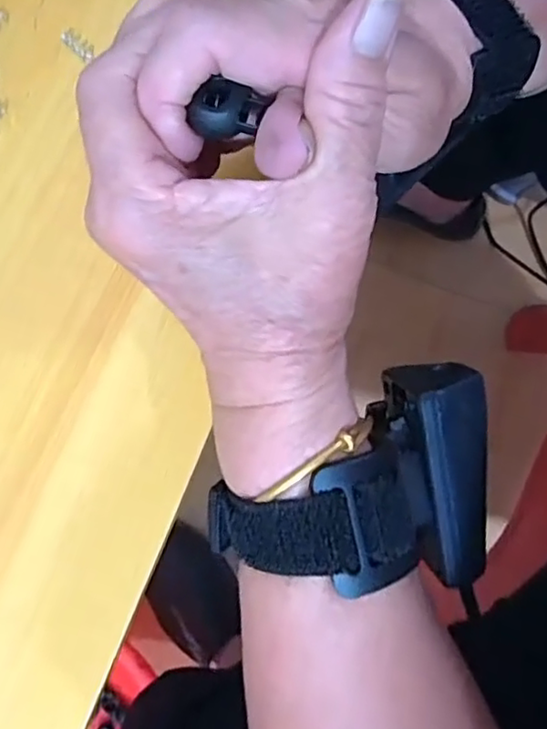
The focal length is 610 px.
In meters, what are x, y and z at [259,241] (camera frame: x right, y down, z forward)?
(-0.004, -0.034, 0.153)

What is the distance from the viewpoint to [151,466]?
232 millimetres

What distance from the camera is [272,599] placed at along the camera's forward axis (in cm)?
19.0

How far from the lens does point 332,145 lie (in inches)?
5.38

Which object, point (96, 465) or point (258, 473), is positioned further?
point (96, 465)

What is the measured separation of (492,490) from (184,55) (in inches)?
25.36

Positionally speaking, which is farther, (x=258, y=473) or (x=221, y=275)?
(x=258, y=473)

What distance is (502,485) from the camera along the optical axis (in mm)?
698

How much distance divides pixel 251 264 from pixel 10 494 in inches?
5.35

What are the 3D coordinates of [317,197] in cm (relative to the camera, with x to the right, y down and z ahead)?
(1.0, -4.2, 14.4)

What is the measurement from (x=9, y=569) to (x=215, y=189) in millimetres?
158

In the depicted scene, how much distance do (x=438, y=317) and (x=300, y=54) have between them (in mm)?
605

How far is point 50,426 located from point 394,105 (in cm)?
16.7

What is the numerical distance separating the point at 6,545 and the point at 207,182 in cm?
15.4

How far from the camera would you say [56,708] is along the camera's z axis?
0.22 meters

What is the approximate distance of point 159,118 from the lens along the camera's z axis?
14.2 cm

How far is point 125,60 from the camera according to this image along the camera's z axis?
0.467ft

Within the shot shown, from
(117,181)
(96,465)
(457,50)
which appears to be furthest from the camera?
(96,465)

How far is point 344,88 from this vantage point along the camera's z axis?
5.14 inches

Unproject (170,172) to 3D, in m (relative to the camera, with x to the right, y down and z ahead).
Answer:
(-0.027, -0.050, 0.146)

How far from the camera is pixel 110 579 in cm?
22.7

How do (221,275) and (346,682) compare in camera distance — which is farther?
(346,682)

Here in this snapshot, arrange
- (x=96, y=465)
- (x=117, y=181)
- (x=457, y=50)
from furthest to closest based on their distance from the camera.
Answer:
(x=96, y=465), (x=457, y=50), (x=117, y=181)
